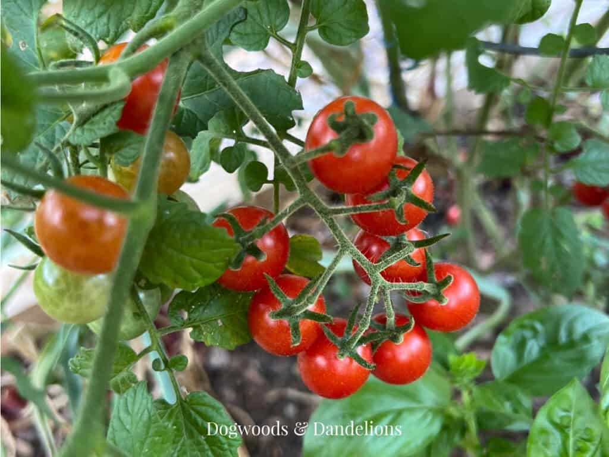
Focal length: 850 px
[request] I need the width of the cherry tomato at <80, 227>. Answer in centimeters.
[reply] 2.4 cm.
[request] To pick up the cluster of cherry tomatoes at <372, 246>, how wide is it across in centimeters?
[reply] 7.7 cm.
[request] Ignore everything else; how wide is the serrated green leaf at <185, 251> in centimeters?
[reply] 2.3 cm.
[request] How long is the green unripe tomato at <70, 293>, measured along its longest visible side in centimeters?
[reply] 2.2 cm.
